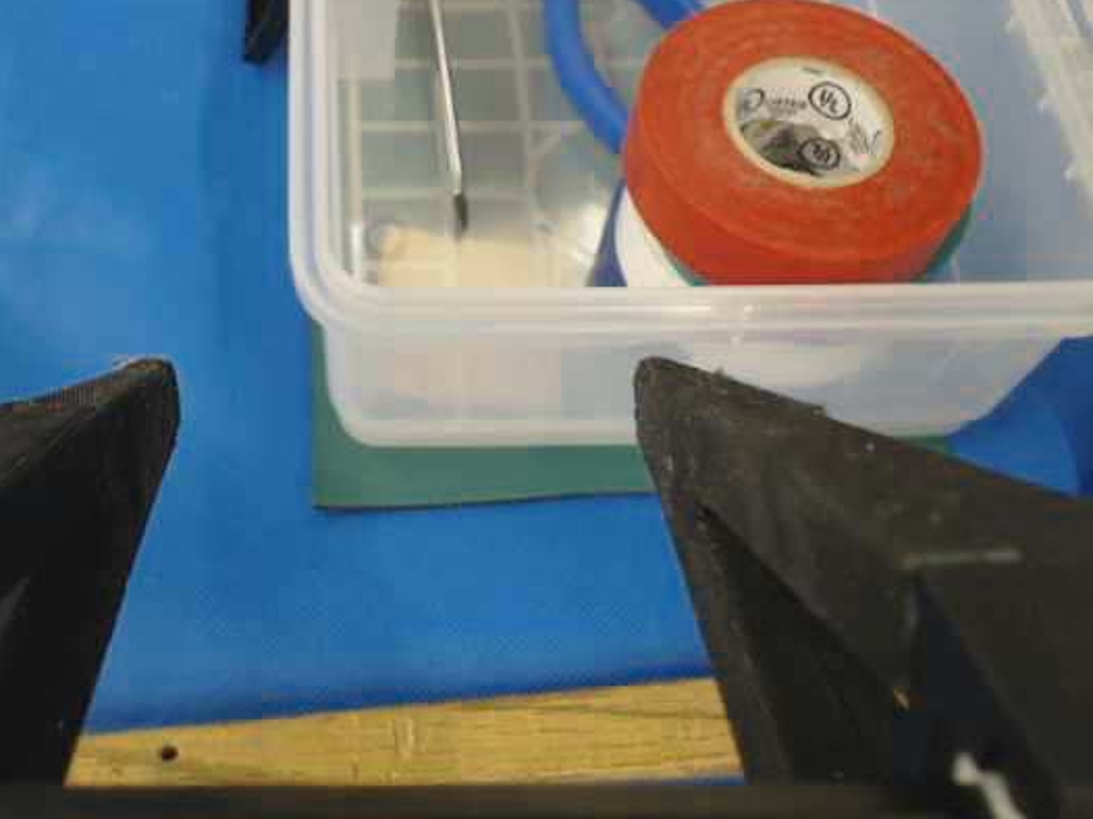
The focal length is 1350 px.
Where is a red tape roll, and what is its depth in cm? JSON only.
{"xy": [805, 148], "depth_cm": 29.8}
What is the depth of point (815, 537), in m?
0.101
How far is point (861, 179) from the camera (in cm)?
28.5
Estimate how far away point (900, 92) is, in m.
0.297
